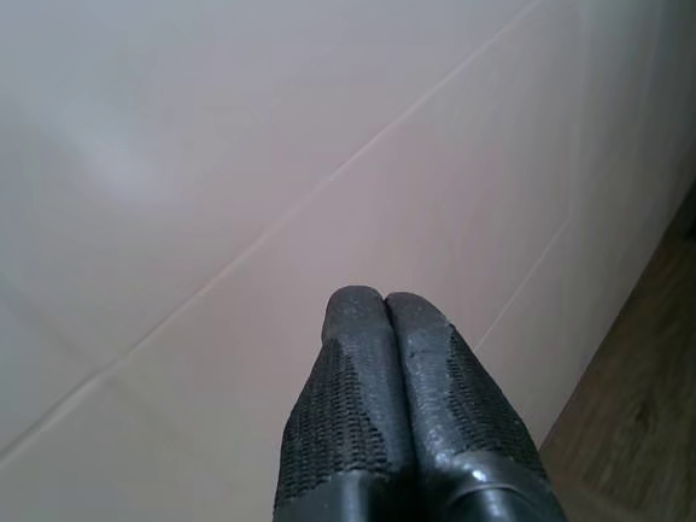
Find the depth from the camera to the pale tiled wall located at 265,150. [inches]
The pale tiled wall located at 265,150 has a depth from the camera of 7.3 inches.

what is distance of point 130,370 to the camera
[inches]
The estimated depth of point 130,370 from the camera is 7.0 inches.

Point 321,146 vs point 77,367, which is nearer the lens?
Looking at point 321,146 and point 77,367, what sits nearer the lens is point 77,367.

